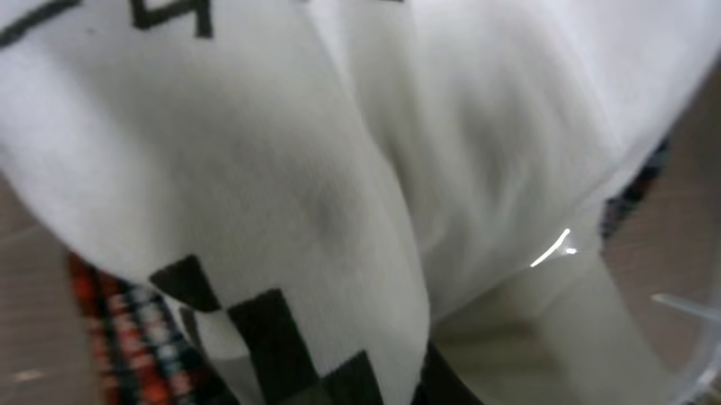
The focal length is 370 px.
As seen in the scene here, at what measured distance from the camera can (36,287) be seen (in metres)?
0.156

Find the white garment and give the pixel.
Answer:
[339, 170]

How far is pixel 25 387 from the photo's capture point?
161 millimetres

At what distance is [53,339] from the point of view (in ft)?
0.534

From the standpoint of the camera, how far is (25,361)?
16.0 cm
